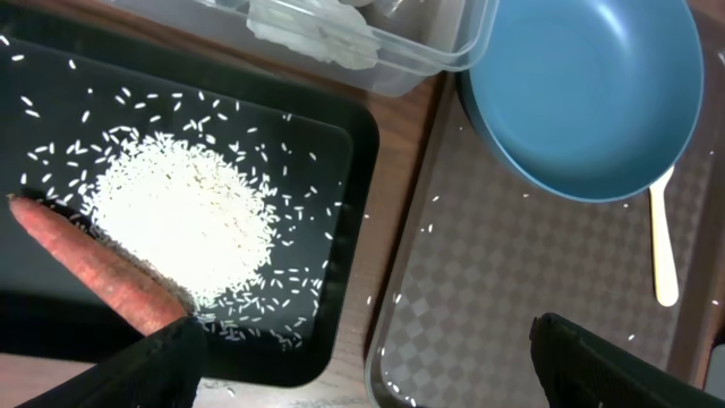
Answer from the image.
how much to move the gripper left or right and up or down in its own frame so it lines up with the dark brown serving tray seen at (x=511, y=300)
right 4.8 inches; down 5.3 inches
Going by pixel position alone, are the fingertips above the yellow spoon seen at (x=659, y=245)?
no
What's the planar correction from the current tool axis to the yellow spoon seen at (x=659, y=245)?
right 10.6 inches; down 4.3 inches
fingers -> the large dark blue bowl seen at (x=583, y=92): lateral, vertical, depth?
right 7.5 inches; up 0.8 inches; forward 10.2 inches
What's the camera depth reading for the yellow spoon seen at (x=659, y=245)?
13.2 inches
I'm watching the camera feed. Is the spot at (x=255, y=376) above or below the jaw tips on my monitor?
below
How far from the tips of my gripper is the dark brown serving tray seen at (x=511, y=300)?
9.7 inches
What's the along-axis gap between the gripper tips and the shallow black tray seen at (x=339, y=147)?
7.7 inches
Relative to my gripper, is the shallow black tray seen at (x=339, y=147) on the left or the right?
left
